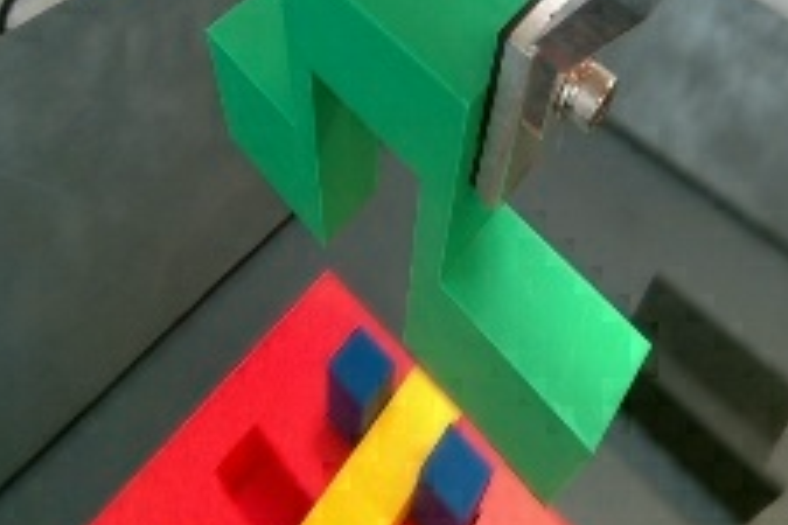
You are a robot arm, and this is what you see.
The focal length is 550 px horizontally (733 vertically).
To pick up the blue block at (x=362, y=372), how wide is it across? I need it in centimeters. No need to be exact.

I'd say 4 centimeters.

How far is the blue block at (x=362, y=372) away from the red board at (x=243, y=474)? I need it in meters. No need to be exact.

About 0.12 meters apart.

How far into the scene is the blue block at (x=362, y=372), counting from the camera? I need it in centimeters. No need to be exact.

I'd say 32 centimeters.

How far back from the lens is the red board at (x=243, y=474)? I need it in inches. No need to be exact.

It's about 15 inches away.

